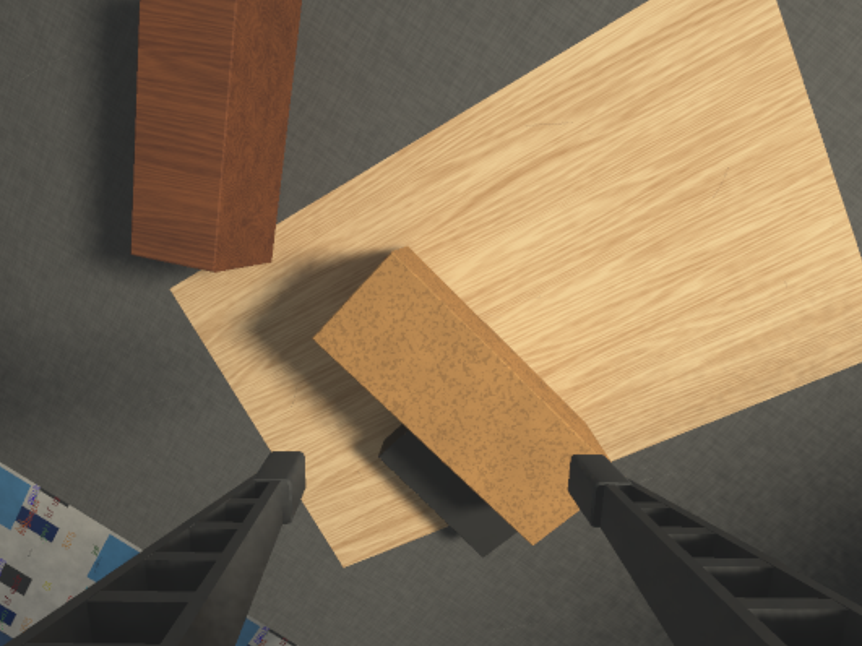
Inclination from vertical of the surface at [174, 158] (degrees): 90
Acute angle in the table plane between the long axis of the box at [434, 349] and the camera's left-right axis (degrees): 44
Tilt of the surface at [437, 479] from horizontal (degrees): 0
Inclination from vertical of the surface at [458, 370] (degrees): 90
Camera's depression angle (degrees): 79
